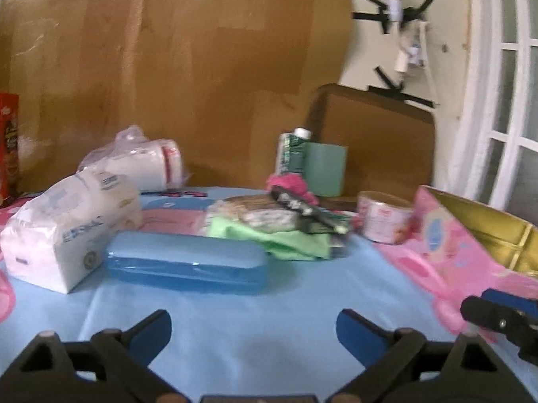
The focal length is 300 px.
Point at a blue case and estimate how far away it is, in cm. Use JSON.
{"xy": [168, 260], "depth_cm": 23.0}
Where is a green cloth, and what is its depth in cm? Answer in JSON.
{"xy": [282, 245], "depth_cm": 30.9}
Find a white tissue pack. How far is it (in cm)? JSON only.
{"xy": [56, 239], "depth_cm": 19.0}
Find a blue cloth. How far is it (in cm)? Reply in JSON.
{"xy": [274, 341], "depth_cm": 20.6}
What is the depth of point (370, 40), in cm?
51.2
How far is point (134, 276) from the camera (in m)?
0.235
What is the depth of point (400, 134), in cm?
60.1
